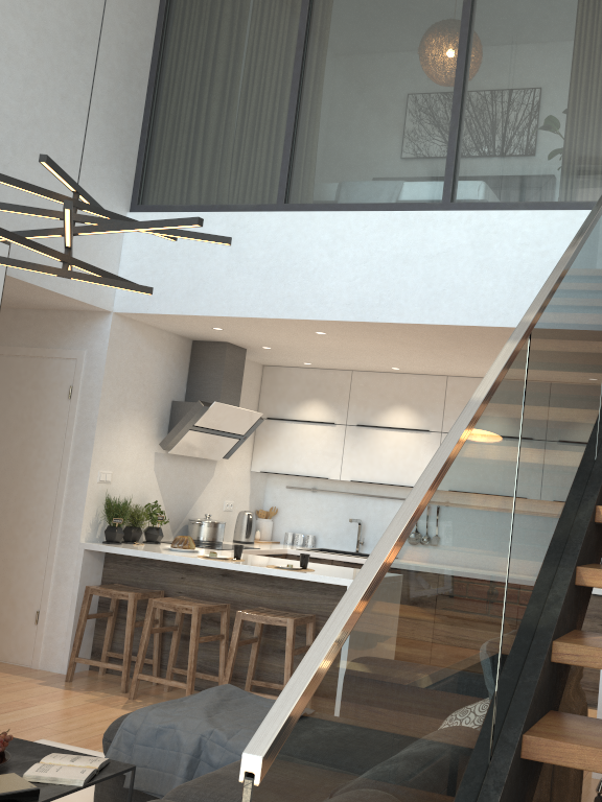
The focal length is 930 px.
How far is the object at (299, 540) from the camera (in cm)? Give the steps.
Opposite edges: (283, 538), (315, 543)
Physical size ≈ 28.8 cm
Apparent size = sqrt((315 - 283)^2 + (543 - 538)^2) = 32 px
Depth = focal length * physical size / apparent size = 930 * 28.8 / 32 = 837.0 cm
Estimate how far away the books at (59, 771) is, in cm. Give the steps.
Opposite edges: (23, 776), (107, 759)
Physical size ≈ 28.3 cm
Apparent size = sqrt((107 - 23)^2 + (776 - 759)^2) = 86 px
Depth = focal length * physical size / apparent size = 930 * 28.3 / 86 = 306.0 cm
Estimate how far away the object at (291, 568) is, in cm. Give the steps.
Opposite edges: (267, 567), (313, 570)
Physical size ≈ 28.6 cm
Apparent size = sqrt((313 - 267)^2 + (570 - 567)^2) = 46 px
Depth = focal length * physical size / apparent size = 930 * 28.6 / 46 = 578.2 cm
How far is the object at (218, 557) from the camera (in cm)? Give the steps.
Opposite edges: (202, 558), (239, 559)
Physical size ≈ 24.3 cm
Apparent size = sqrt((239 - 202)^2 + (559 - 558)^2) = 37 px
Depth = focal length * physical size / apparent size = 930 * 24.3 / 37 = 610.8 cm
